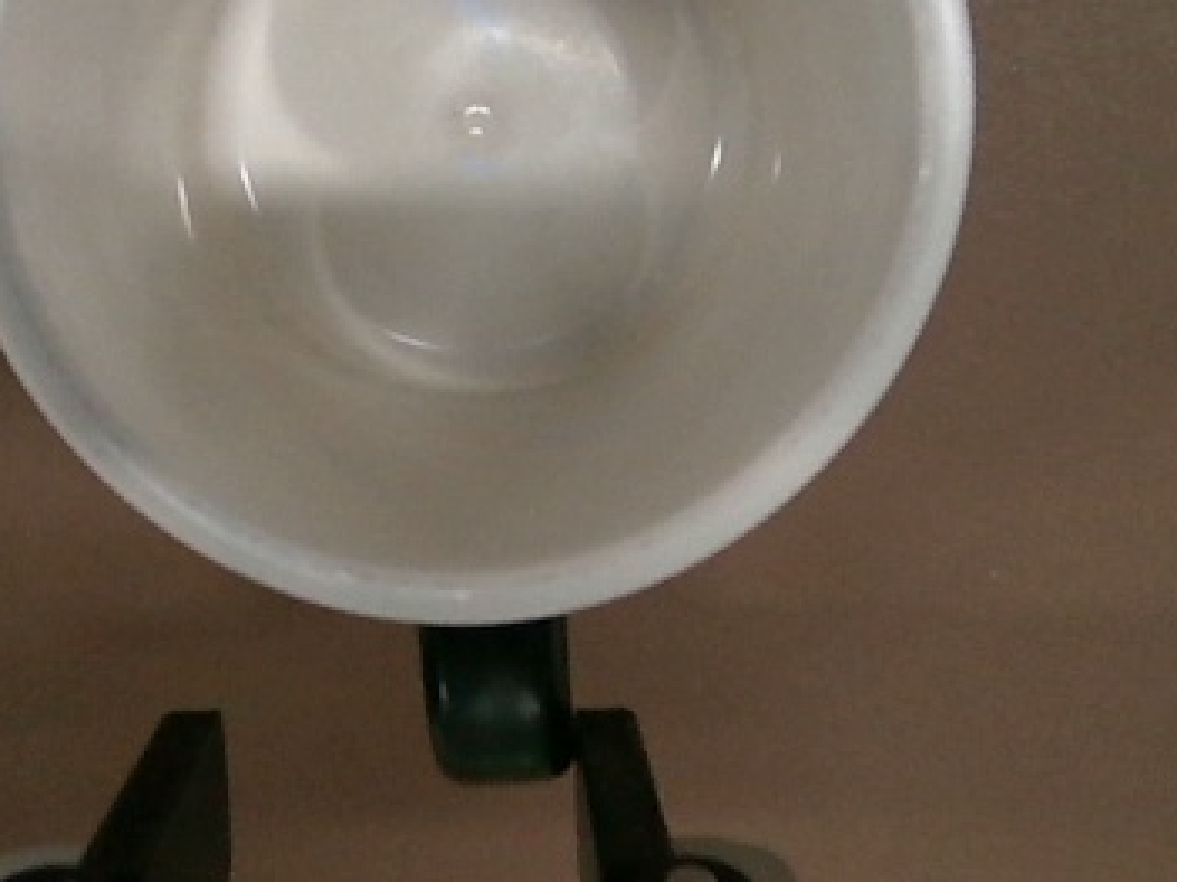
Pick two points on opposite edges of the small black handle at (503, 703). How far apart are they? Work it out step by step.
True span ~ 1.7 cm
Edge pixels: (427, 710), (571, 698)
Apparent span = sqrt((571 - 427)**2 + (710 - 698)**2) = 144 px
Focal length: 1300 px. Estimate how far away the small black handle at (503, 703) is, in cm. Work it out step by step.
Distance = focal length * true span / apparent span = 1300 * 1.7 / 144 = 15.3 cm
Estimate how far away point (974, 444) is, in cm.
20.9
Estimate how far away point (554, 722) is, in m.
0.154
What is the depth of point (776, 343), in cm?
14.3
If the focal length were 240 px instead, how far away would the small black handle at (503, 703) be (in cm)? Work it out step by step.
Distance = focal length * true span / apparent span = 240 * 1.7 / 144 = 2.8 cm
